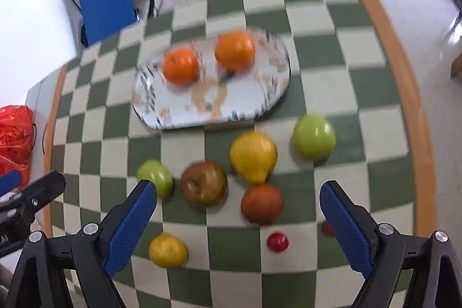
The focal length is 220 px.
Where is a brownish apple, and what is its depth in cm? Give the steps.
Pixel: (204, 183)
Edges: (199, 161), (208, 206)
Span in the image = sqrt((208 - 199)^2 + (206 - 161)^2) = 46 px
True span: about 6.0 cm
Distance from the camera = focal length * true span / span in the image = 220 * 6.0 / 46 = 28.7 cm
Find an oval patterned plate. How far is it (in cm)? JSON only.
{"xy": [256, 96], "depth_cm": 33.2}
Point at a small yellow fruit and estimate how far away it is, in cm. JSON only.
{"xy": [168, 250], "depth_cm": 26.2}
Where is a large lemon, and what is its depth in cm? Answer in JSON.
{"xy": [254, 154], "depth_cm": 26.2}
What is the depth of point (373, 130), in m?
0.28
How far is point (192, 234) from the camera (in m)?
0.31
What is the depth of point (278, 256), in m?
0.27
